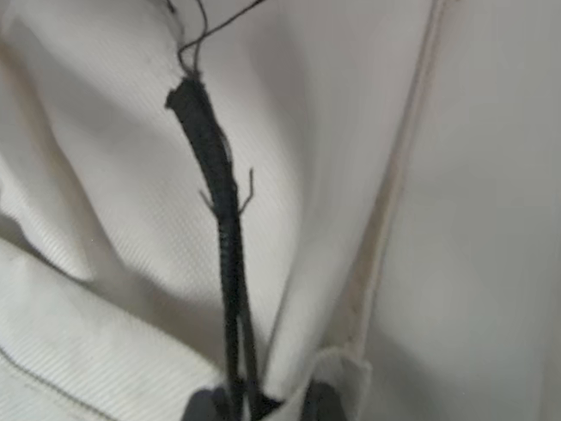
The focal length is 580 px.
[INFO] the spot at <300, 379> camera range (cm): 9.8
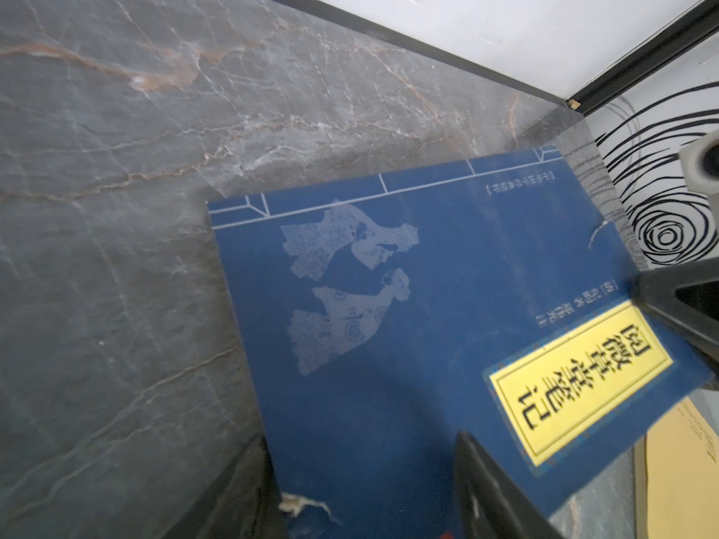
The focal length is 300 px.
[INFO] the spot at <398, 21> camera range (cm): 24.1
